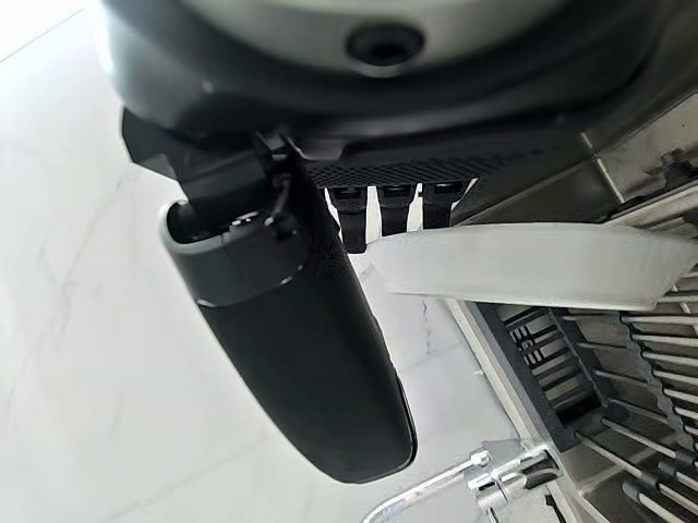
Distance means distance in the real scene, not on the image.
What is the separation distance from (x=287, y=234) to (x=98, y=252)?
64.8 centimetres

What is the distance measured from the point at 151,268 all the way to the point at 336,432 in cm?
57.9

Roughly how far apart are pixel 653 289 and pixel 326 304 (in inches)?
6.71

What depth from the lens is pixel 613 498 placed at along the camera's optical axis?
0.314 m

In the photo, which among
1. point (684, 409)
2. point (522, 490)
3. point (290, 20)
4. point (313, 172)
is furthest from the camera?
point (522, 490)

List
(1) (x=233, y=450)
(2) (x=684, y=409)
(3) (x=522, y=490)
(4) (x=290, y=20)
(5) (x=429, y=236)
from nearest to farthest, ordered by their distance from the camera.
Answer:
1. (4) (x=290, y=20)
2. (5) (x=429, y=236)
3. (2) (x=684, y=409)
4. (3) (x=522, y=490)
5. (1) (x=233, y=450)

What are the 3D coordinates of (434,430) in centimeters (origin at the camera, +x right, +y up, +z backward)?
(14.7, -26.1, -54.3)

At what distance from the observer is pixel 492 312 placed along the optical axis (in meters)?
0.364

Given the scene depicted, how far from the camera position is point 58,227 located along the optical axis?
1.851 feet

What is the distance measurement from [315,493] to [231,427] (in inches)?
6.70

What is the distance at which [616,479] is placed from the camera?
33.0cm

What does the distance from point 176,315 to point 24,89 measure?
508mm

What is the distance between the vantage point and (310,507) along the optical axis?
0.525 meters

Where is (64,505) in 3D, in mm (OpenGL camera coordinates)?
(-460, -380, -530)

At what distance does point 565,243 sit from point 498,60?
0.141 metres

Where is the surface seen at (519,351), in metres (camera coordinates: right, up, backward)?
(0.189, -0.085, -0.356)

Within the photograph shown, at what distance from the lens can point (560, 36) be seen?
0.039 metres

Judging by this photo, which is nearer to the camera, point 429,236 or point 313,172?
point 313,172

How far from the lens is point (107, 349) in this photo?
21.49 inches

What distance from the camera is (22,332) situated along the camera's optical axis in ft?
1.809

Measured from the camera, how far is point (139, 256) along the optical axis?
1.841 ft

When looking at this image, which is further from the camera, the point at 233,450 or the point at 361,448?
the point at 233,450

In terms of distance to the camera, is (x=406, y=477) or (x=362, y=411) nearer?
(x=362, y=411)
